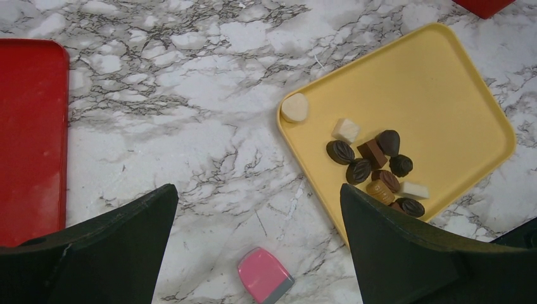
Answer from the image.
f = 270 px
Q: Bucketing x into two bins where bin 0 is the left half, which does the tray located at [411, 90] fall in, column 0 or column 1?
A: column 1
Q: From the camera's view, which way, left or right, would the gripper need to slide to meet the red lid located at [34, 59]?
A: left
